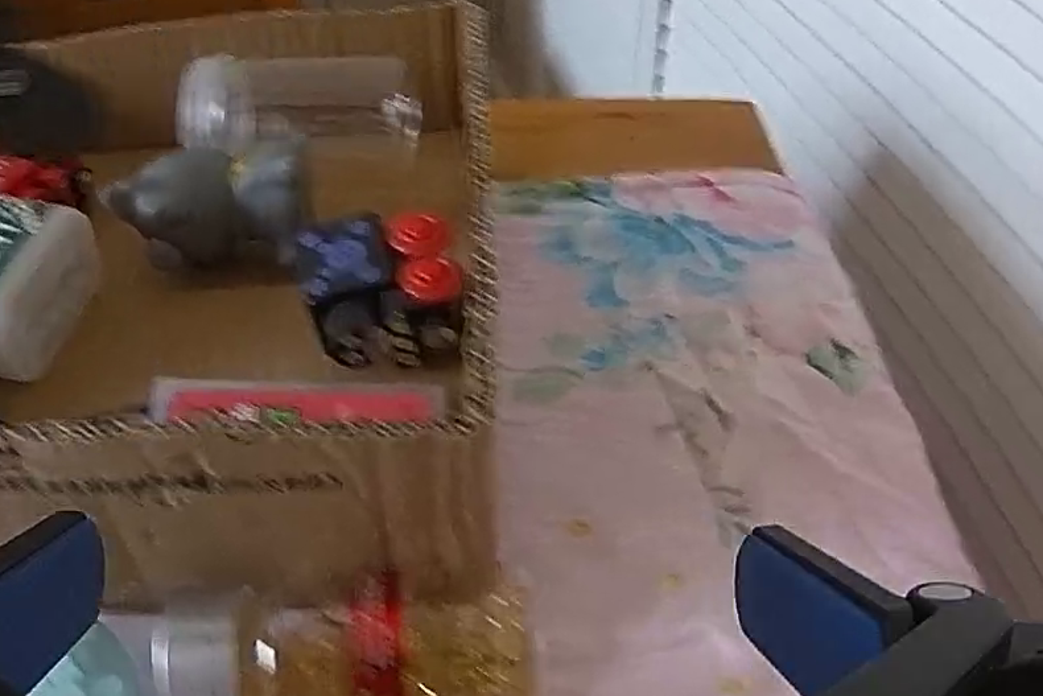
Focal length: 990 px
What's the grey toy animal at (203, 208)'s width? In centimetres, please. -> 4.4 centimetres.
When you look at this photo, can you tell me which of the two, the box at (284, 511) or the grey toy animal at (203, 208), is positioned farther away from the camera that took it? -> The grey toy animal.
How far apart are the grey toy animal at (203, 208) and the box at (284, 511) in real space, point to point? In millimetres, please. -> 146 millimetres.
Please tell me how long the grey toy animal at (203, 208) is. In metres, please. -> 0.070 metres.
